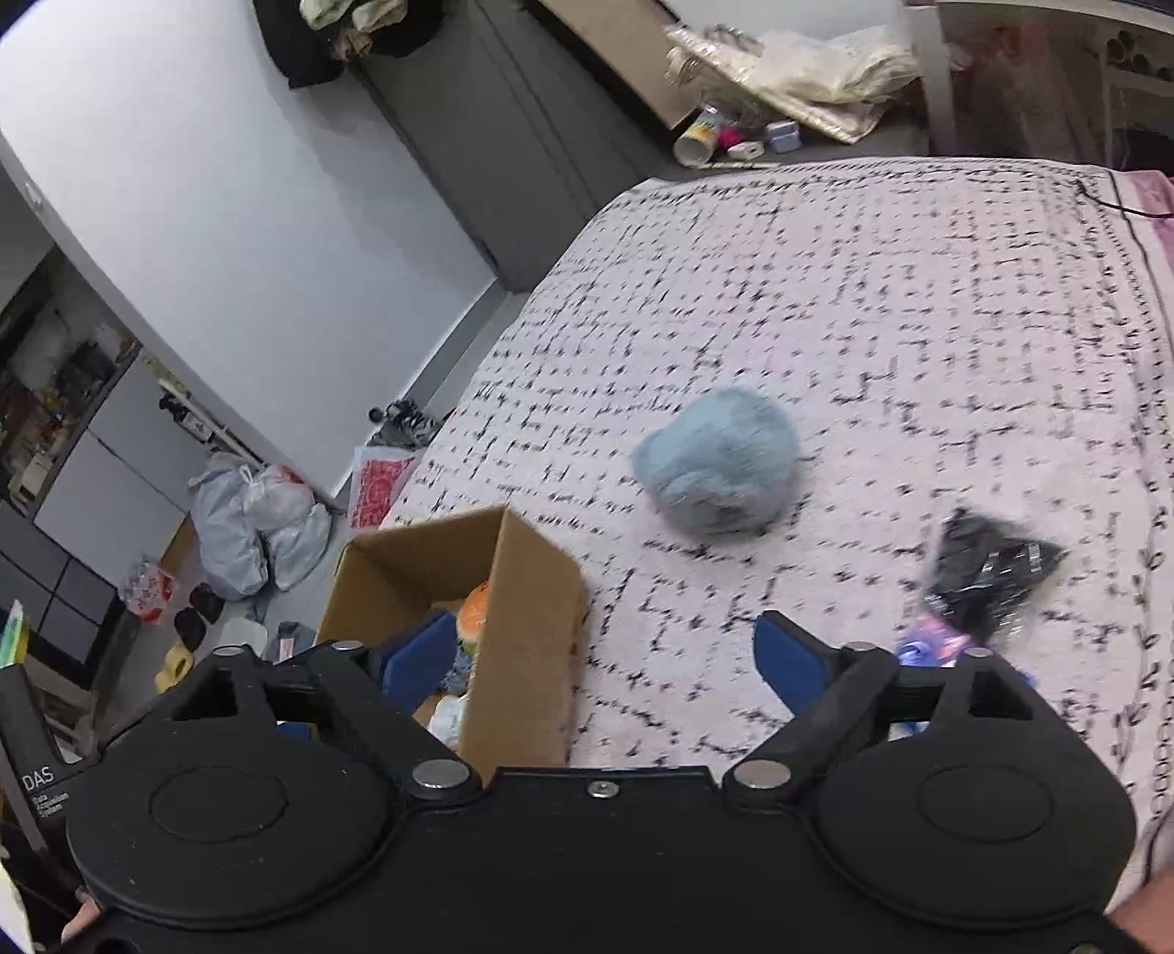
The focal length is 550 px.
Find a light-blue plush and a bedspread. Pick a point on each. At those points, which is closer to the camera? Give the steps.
Light-blue plush: pixel (719, 472), depth ≈ 29.1 cm
Bedspread: pixel (955, 329), depth ≈ 33.1 cm
Depths: 29.1 < 33.1
Answer: light-blue plush
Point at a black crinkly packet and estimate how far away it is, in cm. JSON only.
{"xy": [988, 568], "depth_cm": 21.0}
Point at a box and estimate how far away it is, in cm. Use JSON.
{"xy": [401, 571], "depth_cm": 39.1}
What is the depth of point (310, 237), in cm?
121.1
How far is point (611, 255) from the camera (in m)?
0.627
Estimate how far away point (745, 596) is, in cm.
30.8
